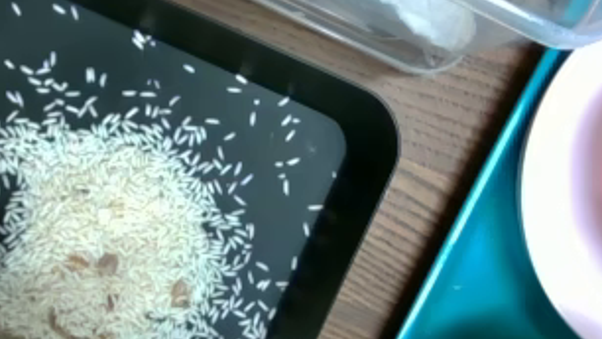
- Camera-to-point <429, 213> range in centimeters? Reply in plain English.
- 32.0 centimeters from the camera.
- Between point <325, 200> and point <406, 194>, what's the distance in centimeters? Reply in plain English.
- 3.9 centimeters
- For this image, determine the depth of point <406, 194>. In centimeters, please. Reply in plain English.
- Its depth is about 31.7 centimeters.
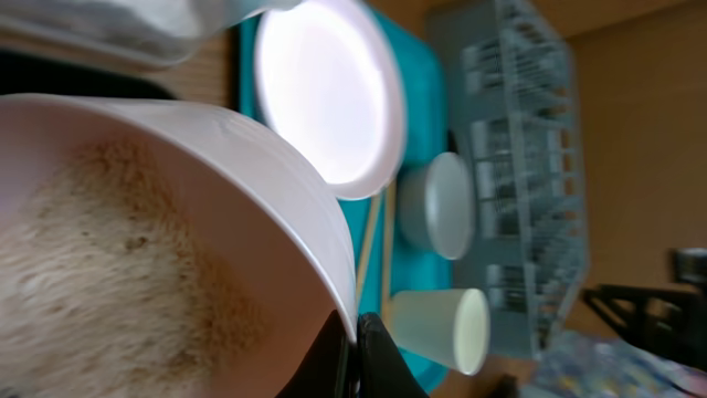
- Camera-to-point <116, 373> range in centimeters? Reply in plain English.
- 12.6 centimeters from the camera.
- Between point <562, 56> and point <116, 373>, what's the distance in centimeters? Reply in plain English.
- 87.5 centimeters
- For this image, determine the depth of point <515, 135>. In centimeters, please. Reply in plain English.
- Its depth is about 44.1 centimeters.
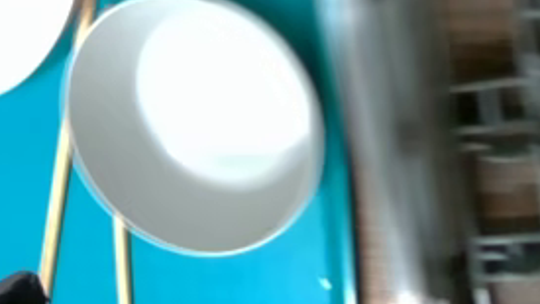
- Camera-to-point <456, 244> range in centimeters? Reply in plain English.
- 26.2 centimeters from the camera.
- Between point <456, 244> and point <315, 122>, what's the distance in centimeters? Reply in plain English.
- 7.6 centimeters
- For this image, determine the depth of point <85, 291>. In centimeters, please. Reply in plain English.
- Its depth is about 40.8 centimeters.
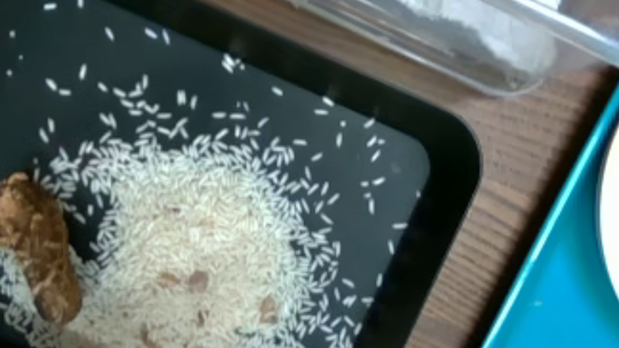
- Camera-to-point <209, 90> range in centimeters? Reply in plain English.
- 29.2 centimeters from the camera.
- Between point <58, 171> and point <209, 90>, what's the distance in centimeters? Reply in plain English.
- 8.0 centimeters
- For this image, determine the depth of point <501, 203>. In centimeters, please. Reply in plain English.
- Its depth is about 30.9 centimeters.
